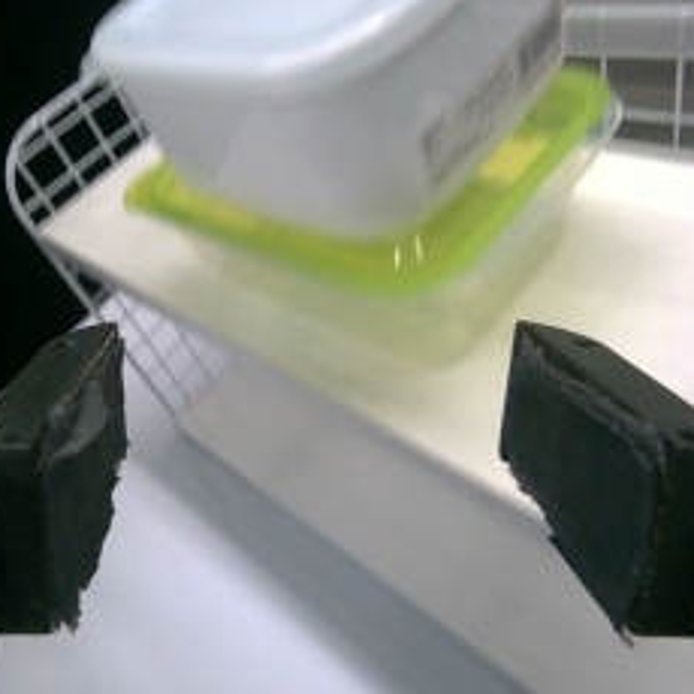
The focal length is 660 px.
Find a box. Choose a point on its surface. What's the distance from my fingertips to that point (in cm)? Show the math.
Where the fingertips would meet: at (310, 369), depth: about 11.2 cm
Box: at (327, 85), depth: about 15.1 cm
Forward = object depth - fingertip depth = 15.1 - 11.2 = 3.9 cm
Right of the fingertips: about 0.7 cm
Down from the fingertips: about -6.3 cm
Straight-line distance = sqrt(forward^2 + right^2 + down^2) = sqrt(3.9^2 + 0.7^2 + (-6.3)^2) = 7.4 cm
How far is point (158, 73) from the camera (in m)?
0.19
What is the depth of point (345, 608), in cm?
37.5
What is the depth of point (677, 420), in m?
0.07
